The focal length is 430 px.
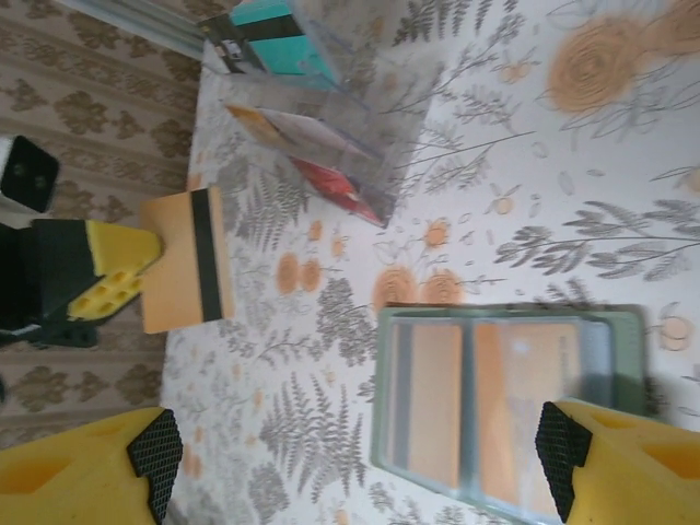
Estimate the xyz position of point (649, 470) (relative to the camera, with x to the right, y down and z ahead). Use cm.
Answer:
(4.3, 3.0, 6.2)

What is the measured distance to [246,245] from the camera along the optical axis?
488 millimetres

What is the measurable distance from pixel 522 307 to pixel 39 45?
30.06 inches

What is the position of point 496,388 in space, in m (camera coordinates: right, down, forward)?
(0.071, 0.063, 0.213)

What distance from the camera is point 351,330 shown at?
12.79 inches

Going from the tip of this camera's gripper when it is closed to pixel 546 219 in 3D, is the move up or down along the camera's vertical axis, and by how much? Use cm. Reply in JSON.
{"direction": "up", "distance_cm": 5.7}

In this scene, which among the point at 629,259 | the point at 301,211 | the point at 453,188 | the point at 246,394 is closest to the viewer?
the point at 629,259

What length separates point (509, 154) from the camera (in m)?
0.24

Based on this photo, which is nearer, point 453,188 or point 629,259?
point 629,259

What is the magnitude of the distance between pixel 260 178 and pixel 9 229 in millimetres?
266

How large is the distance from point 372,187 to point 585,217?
0.14m

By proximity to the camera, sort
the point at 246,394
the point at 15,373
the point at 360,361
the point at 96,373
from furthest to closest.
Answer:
the point at 96,373
the point at 15,373
the point at 246,394
the point at 360,361

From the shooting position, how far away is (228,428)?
1.546ft

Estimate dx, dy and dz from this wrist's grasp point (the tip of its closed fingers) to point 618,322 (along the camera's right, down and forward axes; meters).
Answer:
(0.112, -0.010, 0.087)

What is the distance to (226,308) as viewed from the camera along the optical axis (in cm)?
24.9

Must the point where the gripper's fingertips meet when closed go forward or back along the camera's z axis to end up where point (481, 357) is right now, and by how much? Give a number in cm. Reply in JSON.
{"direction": "forward", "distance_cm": 12.8}

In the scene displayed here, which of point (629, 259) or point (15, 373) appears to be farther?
point (15, 373)

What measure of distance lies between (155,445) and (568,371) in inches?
6.68

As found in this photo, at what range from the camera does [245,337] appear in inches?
18.25

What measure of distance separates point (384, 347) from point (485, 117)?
0.16 meters

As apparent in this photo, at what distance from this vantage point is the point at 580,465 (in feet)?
0.26

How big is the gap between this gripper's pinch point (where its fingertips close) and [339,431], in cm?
24.6

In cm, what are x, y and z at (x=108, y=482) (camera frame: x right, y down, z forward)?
(-4.0, 3.6, 6.9)

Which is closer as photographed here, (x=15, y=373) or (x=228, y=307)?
(x=228, y=307)

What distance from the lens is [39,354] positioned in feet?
2.06

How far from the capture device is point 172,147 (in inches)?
29.25

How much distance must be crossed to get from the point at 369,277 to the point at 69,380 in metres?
0.58
